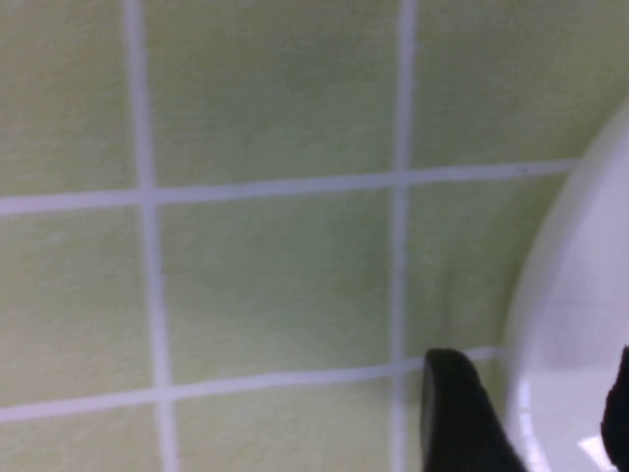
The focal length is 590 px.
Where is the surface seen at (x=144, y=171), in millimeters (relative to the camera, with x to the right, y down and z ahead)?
(-34, -16, 121)

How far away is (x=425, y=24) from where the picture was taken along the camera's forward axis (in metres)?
0.125

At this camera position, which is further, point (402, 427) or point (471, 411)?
point (402, 427)

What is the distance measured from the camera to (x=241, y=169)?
0.125 meters

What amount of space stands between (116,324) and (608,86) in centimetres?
12.1

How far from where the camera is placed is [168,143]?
12.1 centimetres

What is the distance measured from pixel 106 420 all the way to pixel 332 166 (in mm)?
75

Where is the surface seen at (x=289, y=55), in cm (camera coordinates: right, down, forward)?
(-0.4, -3.9, 12.1)

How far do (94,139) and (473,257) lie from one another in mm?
87

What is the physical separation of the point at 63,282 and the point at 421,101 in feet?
0.276

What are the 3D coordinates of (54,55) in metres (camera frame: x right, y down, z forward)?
(-0.048, -0.036, 0.113)

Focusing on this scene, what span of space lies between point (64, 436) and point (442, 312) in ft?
0.294

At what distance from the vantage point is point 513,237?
0.141 m

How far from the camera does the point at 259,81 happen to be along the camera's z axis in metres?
0.121

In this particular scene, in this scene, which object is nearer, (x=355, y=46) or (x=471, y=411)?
(x=471, y=411)

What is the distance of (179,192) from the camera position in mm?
124

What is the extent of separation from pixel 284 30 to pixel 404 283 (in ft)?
0.201

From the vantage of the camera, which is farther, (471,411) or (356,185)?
(356,185)

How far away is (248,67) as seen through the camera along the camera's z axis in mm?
120

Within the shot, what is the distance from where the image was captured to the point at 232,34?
11.8 cm

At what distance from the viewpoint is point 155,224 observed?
0.124m
